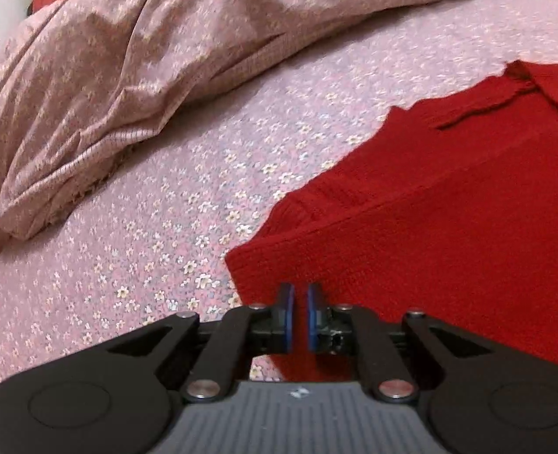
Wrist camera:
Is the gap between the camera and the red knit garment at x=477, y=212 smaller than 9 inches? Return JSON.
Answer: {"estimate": true}
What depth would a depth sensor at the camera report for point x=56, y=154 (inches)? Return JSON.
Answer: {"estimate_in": 12.4}
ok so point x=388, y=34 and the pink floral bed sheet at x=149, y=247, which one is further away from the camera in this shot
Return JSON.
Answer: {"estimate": "point x=388, y=34"}
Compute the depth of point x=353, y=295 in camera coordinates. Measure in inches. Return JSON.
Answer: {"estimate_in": 6.2}
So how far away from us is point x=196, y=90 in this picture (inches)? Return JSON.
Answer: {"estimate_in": 13.9}
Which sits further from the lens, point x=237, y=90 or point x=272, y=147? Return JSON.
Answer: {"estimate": "point x=237, y=90"}
